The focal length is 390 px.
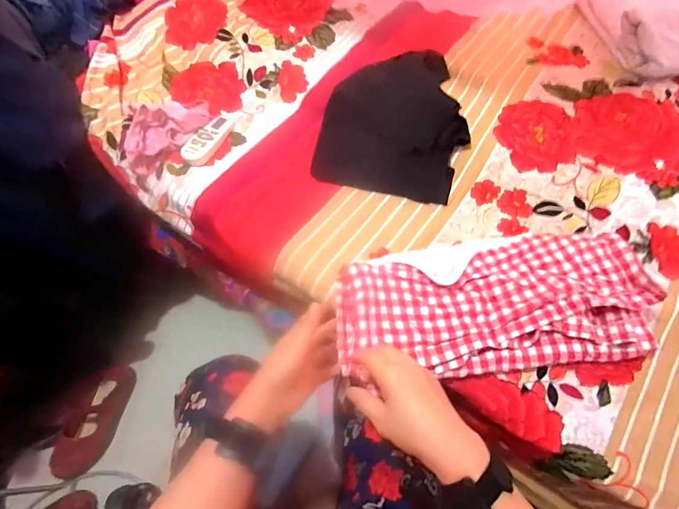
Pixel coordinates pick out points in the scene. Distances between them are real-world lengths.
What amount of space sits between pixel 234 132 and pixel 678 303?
729 mm

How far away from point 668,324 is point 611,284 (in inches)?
4.39

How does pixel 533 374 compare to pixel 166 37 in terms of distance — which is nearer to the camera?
pixel 533 374

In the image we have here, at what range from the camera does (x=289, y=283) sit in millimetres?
592

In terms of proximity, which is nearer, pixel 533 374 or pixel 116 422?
pixel 533 374

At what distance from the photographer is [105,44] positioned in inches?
30.24

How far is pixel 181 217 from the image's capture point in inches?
25.80

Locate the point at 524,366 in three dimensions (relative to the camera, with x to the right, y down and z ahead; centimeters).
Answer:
(23.8, 14.4, 48.4)

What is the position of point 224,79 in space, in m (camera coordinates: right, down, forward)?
(-0.209, -0.322, 0.743)

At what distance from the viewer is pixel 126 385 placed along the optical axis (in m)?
0.981

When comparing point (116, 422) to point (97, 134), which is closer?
point (97, 134)

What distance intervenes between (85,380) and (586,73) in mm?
1226

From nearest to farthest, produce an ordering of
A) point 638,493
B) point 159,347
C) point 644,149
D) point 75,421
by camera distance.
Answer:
point 638,493 → point 644,149 → point 75,421 → point 159,347

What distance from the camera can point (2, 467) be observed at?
0.812 metres

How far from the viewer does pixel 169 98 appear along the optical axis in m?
0.728

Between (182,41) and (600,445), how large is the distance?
0.950 m

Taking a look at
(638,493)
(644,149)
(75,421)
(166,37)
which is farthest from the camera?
(75,421)

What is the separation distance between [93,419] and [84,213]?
0.465 m

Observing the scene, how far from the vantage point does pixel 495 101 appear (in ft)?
2.177

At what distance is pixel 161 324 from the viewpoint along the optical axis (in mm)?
1026

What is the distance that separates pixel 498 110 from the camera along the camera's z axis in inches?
25.97

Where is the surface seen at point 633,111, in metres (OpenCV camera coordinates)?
(0.515, -0.251, 0.643)

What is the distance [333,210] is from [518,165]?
319mm
